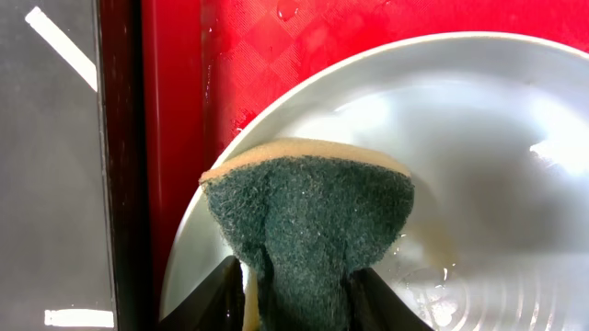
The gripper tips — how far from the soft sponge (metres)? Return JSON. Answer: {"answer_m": 0.024}
